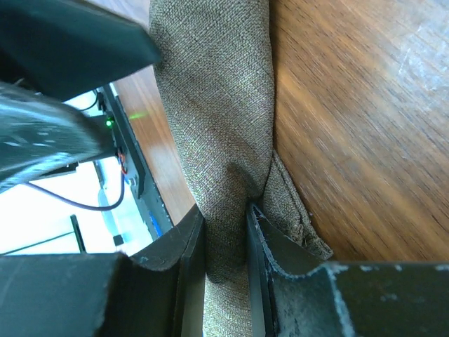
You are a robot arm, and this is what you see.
Under 4 cm from my fingertips to the cloth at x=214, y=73? Yes or no? no
